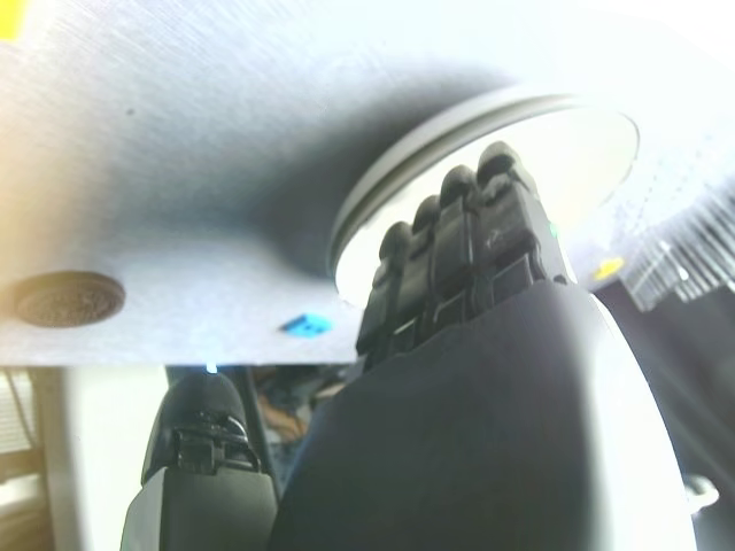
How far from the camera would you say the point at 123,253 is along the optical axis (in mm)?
177

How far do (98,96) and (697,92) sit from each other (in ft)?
1.157

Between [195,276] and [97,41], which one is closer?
[97,41]

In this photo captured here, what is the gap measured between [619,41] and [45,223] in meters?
0.277

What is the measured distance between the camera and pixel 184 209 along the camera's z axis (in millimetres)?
171

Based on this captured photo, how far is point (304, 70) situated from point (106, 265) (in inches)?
5.18

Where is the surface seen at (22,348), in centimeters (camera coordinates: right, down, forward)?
(-20.5, 3.0, 20.3)

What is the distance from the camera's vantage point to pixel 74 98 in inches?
4.40

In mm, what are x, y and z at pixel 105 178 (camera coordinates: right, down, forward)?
(-108, -43, 140)

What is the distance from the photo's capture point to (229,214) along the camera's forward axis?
0.611 ft

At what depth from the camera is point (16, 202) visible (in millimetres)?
131

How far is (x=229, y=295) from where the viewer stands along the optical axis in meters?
0.253

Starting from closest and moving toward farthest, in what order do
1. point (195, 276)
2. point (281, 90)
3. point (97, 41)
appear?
point (97, 41)
point (281, 90)
point (195, 276)

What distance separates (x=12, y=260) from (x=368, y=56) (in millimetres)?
166

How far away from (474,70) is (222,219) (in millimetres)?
139

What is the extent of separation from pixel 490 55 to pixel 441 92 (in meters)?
0.026

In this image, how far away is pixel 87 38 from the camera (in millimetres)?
101

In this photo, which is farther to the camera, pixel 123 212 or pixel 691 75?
pixel 691 75

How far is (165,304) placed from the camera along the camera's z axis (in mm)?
230

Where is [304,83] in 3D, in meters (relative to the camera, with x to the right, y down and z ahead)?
(-0.034, -0.080, 0.144)

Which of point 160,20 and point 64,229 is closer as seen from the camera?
point 160,20

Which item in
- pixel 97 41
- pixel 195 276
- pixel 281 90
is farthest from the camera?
pixel 195 276

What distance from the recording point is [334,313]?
1.182 ft
